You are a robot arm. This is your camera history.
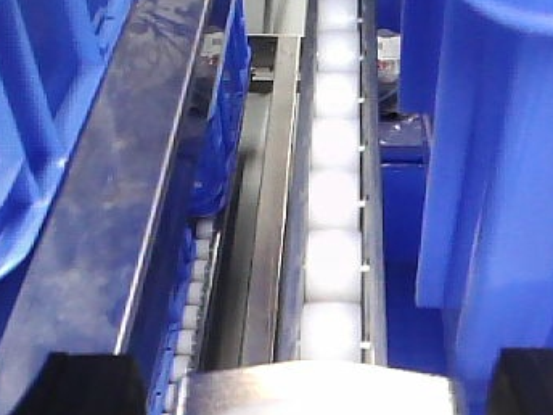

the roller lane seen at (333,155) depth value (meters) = 0.32
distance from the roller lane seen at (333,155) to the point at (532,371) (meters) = 0.22
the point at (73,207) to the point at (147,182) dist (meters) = 0.03
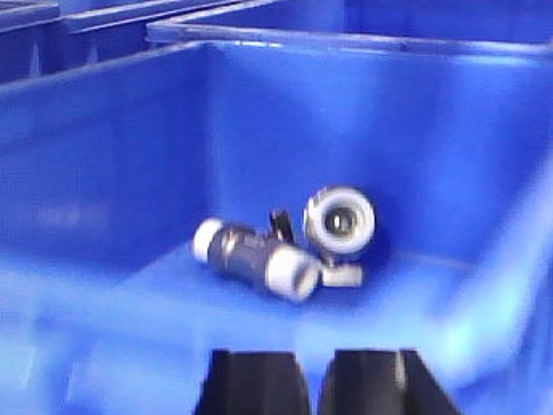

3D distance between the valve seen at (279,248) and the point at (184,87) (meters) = 0.15
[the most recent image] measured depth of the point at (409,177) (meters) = 0.58
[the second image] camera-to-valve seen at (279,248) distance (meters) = 0.55
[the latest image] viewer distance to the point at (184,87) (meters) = 0.61
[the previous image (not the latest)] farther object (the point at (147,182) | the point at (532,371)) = point at (147,182)
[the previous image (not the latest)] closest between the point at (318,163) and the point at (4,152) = point at (4,152)
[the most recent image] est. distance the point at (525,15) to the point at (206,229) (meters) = 0.58
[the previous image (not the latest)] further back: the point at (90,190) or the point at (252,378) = point at (90,190)
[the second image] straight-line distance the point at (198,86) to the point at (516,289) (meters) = 0.44
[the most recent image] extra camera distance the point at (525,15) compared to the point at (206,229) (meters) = 0.38
